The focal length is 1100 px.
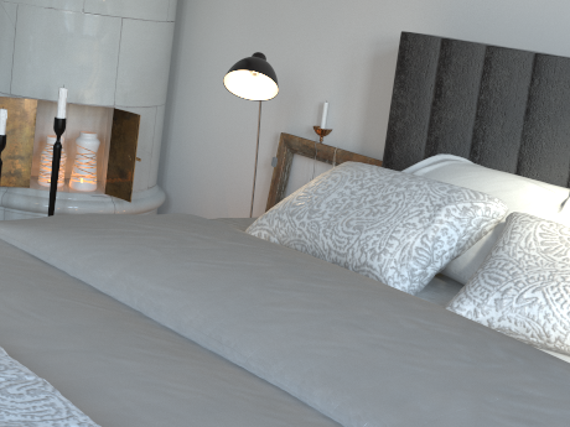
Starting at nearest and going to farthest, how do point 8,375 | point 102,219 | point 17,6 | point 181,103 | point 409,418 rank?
point 8,375 → point 409,418 → point 102,219 → point 17,6 → point 181,103

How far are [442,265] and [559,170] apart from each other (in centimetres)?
64

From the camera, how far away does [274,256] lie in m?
2.10

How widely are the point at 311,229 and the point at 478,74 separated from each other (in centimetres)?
84

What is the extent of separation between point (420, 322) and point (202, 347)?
359mm

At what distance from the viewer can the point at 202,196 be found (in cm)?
426

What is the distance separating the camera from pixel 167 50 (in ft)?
13.4

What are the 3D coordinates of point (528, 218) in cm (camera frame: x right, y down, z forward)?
(50, 1, 222)

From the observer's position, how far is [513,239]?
2150 millimetres

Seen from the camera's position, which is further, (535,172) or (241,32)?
(241,32)

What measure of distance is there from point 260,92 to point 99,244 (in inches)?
44.2

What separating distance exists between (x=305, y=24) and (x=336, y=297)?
2057 millimetres

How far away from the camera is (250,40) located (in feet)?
13.1

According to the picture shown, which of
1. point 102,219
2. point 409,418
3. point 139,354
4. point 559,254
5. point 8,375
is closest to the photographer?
point 8,375

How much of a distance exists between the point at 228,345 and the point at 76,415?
1.42 ft

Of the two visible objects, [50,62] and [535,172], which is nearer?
[535,172]

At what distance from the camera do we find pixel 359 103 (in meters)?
3.56

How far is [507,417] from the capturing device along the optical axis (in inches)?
59.7

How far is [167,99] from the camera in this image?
444 cm

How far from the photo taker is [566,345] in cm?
196

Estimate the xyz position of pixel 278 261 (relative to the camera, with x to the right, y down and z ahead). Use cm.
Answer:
(-1, 9, 206)

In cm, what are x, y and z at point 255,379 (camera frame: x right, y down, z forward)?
(-4, 25, 164)

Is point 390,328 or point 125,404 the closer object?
point 125,404
